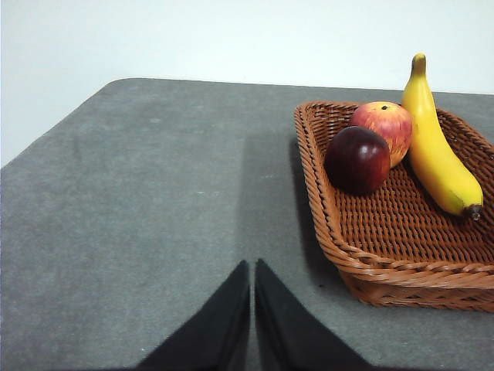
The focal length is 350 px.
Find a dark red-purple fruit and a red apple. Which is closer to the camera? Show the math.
Dark red-purple fruit: pixel (357, 162), depth ≈ 32.8 cm
Red apple: pixel (384, 117), depth ≈ 36.6 cm
Depths: 32.8 < 36.6
Closer: dark red-purple fruit
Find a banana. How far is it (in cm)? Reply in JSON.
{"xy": [443, 174], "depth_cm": 33.2}
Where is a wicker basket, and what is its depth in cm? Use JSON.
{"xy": [400, 251], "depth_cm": 29.2}
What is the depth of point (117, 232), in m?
0.307
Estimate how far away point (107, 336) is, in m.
0.225
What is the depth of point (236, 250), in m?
0.296
